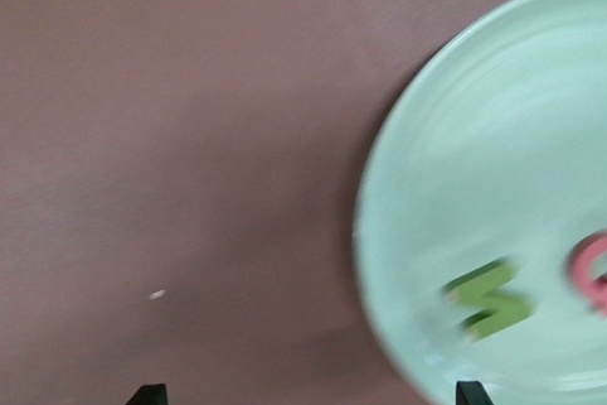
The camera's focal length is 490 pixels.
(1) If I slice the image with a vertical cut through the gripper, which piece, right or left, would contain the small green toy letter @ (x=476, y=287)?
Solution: right
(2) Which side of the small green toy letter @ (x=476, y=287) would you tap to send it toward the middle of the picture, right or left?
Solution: right
